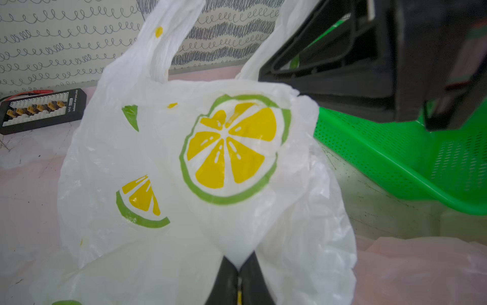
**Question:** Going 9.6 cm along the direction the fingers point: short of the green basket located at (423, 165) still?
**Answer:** yes

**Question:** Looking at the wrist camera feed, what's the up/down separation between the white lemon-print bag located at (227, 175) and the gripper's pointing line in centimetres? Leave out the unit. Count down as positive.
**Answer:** -3.6

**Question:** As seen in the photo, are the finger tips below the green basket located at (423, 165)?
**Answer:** yes

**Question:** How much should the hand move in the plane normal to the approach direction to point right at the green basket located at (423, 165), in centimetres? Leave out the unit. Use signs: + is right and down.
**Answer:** (36.9, 9.6)

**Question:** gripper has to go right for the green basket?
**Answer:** yes

